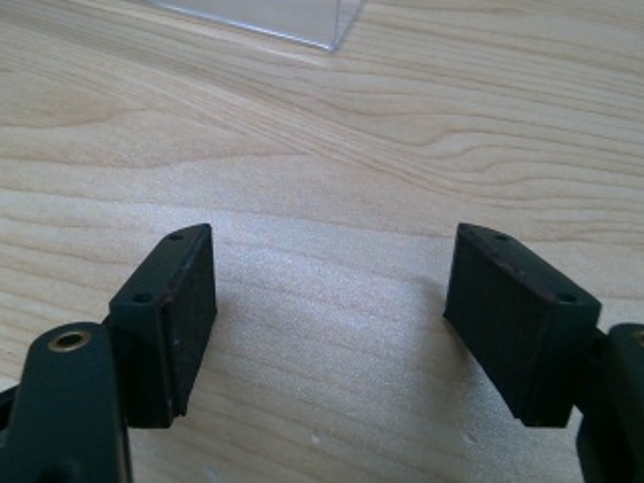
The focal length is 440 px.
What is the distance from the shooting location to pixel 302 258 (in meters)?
0.114

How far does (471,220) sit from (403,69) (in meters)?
0.062

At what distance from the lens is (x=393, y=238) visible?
0.390 ft

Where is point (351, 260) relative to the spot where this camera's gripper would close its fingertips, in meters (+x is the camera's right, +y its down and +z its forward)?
(0.005, -0.001, 0.002)

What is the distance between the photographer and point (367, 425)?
9.6cm

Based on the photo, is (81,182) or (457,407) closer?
(457,407)

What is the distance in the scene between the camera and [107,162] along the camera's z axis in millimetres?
126

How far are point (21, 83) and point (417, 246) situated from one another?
13.9 centimetres

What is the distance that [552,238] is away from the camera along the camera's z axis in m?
0.122

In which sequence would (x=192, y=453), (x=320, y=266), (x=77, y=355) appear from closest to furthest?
1. (x=77, y=355)
2. (x=192, y=453)
3. (x=320, y=266)

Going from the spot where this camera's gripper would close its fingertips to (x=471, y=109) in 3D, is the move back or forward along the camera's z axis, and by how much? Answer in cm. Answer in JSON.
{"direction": "forward", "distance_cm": 3.1}

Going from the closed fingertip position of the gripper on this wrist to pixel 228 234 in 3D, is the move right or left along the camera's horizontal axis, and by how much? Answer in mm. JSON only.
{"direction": "left", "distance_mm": 28}

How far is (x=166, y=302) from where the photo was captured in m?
0.065

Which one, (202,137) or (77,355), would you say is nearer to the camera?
(77,355)

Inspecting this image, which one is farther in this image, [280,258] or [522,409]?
[280,258]

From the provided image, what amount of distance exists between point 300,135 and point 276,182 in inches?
0.74

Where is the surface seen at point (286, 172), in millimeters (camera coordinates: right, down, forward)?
(-10, -20, 127)

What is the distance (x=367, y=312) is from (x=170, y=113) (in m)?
0.088

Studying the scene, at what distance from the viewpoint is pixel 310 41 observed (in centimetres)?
15.3

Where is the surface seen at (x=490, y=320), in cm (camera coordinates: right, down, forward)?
(3.0, 1.4, 8.1)

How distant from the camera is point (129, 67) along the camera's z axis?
0.146 meters

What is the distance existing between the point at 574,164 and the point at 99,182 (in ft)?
0.460

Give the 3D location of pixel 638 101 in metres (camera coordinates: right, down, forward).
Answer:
(0.104, -0.046, 0.149)

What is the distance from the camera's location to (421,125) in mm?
139

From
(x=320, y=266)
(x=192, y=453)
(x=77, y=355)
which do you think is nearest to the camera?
(x=77, y=355)

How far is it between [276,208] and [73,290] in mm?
56

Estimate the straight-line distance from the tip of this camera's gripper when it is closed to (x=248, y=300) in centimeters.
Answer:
2.3
